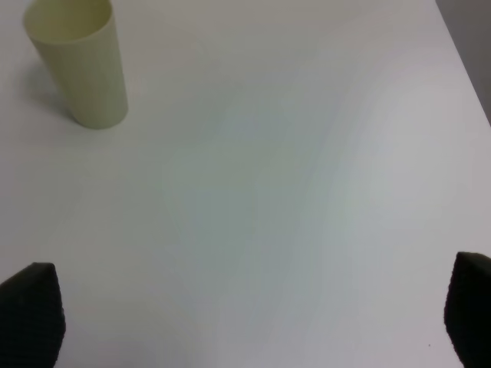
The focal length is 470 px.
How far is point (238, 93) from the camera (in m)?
0.509
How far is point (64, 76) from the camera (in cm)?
39.4
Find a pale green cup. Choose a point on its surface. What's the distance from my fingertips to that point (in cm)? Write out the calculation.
Where the fingertips would meet: pixel (256, 300), depth: about 12.0 cm
Pale green cup: pixel (72, 32), depth: about 43.0 cm
Forward = object depth - fingertip depth = 43.0 - 12.0 = 31.0 cm
Right of the fingertips: about -16.2 cm
Down from the fingertips: about -16.8 cm
Straight-line distance = sqrt(forward^2 + right^2 + down^2) = sqrt(31.0^2 + (-16.2)^2 + (-16.8)^2) = 38.8 cm
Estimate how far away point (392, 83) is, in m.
0.538
